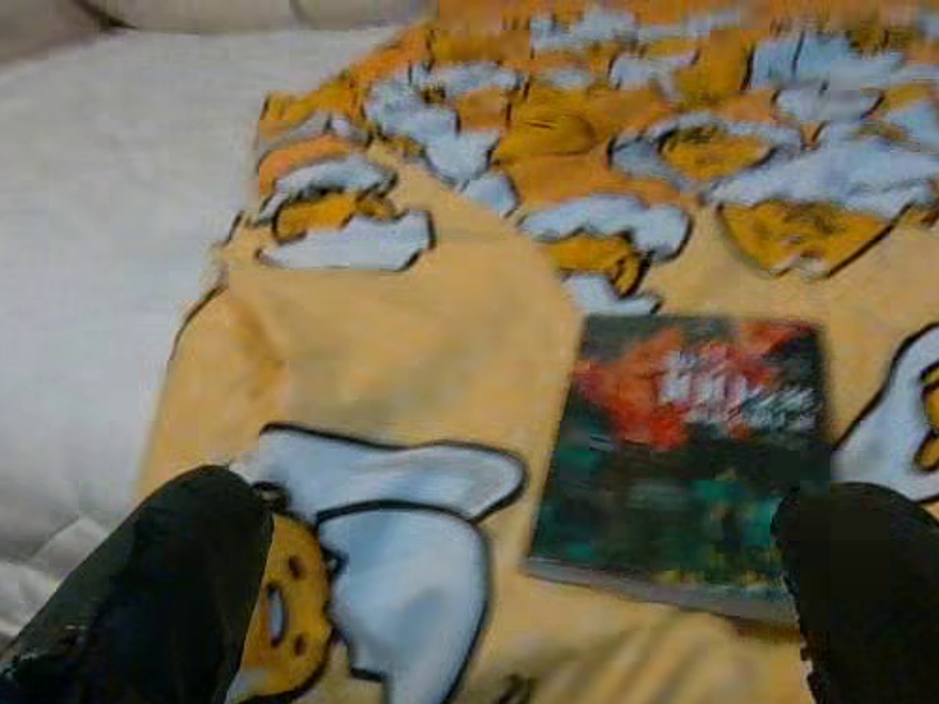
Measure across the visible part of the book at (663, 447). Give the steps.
Real size ≈ 13.1 cm
Edge pixels: (560, 426), (824, 482)
Apparent size = √((824 - 560)² + (482 - 426)²) = 270 px
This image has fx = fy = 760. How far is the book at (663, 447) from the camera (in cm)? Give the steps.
Depth = focal length × real size / apparent size = 760 × 13.1 / 270 = 36.9 cm
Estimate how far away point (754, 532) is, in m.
0.346
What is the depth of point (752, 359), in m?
0.428
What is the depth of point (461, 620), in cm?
34.5
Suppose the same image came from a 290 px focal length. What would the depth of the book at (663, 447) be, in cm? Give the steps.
Depth = focal length × real size / apparent size = 290 × 13.1 / 270 = 14.1 cm
